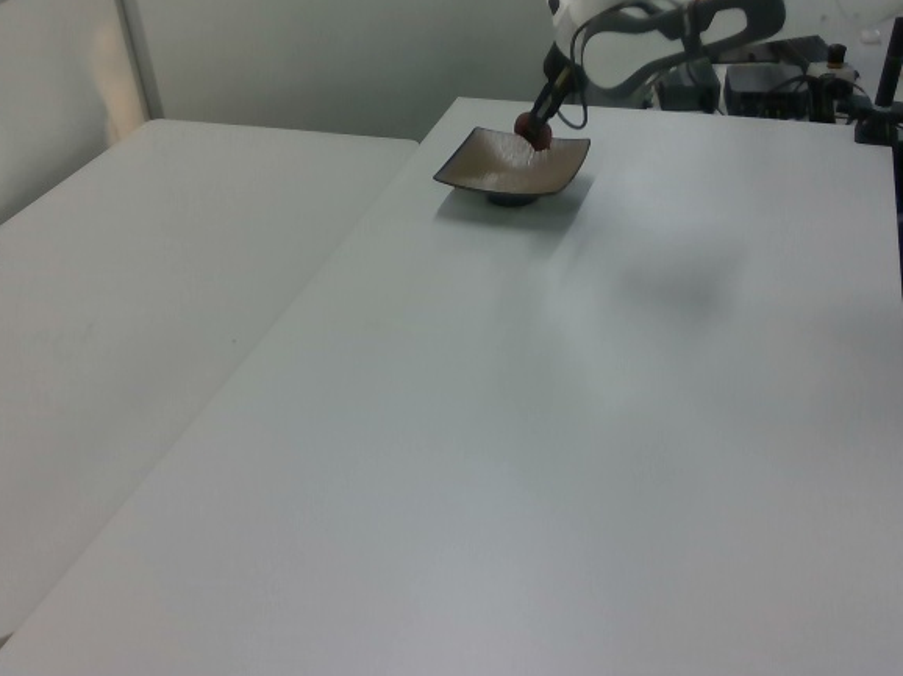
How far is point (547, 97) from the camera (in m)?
1.370
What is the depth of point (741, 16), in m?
1.037
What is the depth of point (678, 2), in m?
1.180
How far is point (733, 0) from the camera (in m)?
1.036
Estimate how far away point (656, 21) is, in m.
1.100
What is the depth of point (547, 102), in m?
1.369
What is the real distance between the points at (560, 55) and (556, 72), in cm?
2.6
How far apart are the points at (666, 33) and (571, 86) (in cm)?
25.8
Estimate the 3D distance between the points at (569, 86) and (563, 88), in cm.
0.9
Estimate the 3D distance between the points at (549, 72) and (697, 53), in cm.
29.6
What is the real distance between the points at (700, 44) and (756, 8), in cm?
7.3
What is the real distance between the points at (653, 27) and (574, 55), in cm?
20.1
